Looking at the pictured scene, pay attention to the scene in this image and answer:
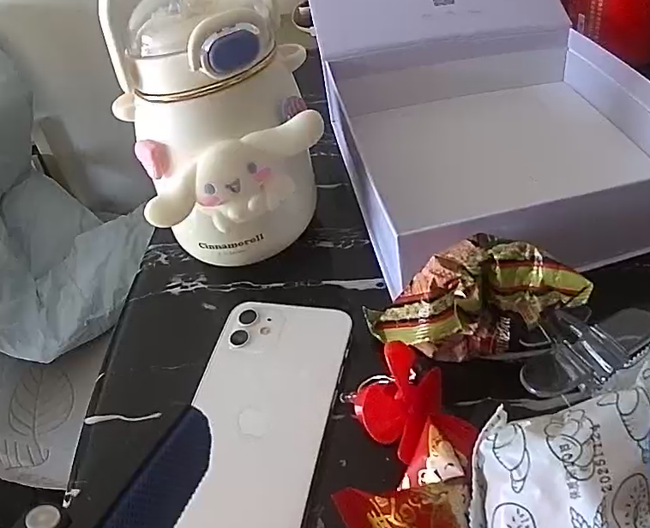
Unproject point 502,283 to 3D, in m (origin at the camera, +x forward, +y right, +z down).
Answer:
(0.215, 0.075, 0.008)

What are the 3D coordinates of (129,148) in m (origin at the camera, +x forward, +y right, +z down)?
(0.867, -0.349, -0.195)

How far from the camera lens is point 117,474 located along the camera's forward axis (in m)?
0.084

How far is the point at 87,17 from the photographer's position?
2.290ft

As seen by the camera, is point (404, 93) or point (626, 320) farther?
point (404, 93)

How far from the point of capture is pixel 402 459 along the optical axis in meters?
0.209

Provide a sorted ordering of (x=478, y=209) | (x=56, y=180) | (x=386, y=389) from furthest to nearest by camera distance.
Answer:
(x=56, y=180), (x=478, y=209), (x=386, y=389)

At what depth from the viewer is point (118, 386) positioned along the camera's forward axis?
281 millimetres

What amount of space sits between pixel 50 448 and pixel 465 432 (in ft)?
1.893

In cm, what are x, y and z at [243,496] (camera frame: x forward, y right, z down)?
(21.6, -4.0, 10.2)

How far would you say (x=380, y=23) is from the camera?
1.316 ft

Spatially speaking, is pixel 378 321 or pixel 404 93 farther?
pixel 404 93

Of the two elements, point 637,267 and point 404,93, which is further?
point 404,93

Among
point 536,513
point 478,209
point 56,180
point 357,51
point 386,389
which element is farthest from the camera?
point 56,180

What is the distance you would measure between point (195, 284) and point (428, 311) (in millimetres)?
163

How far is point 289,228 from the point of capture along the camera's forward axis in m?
0.312

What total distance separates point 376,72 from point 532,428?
0.322m

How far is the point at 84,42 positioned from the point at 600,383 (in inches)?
32.89

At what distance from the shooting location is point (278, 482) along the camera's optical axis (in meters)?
0.218

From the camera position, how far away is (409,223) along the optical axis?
0.329m

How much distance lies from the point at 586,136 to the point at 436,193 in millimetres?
139

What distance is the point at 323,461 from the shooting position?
0.229m

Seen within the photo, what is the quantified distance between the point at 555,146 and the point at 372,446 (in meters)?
0.264
